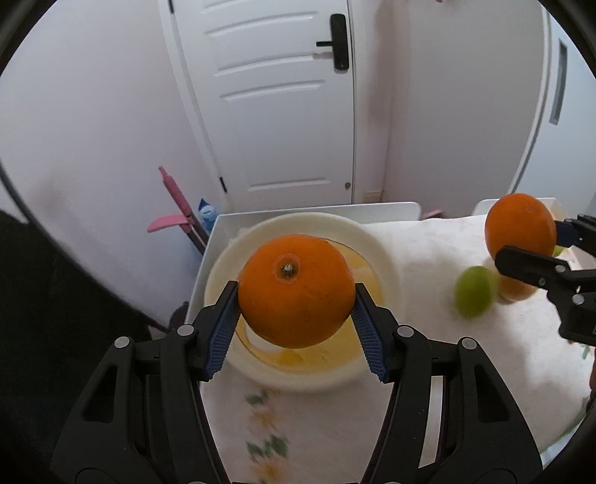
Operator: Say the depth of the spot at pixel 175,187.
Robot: 365 mm.
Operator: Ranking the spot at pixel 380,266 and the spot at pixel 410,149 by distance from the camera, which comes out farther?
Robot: The spot at pixel 410,149.
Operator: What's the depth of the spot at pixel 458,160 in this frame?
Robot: 512 mm.
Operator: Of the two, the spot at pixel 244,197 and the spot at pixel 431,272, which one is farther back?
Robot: The spot at pixel 244,197.
